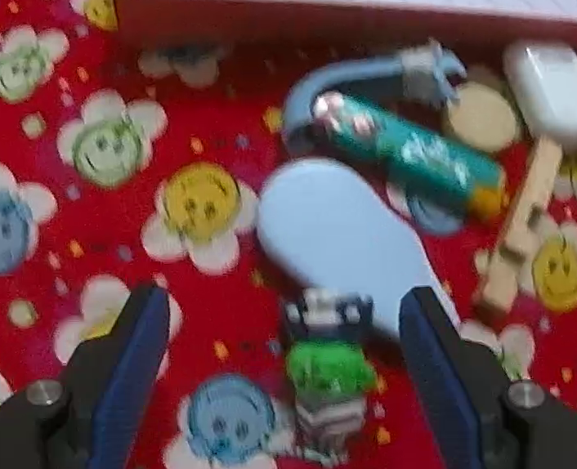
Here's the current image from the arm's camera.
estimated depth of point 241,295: 163 mm
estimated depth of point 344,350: 139 mm
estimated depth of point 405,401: 154 mm
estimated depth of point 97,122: 177 mm
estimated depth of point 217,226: 170 mm
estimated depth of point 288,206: 162 mm
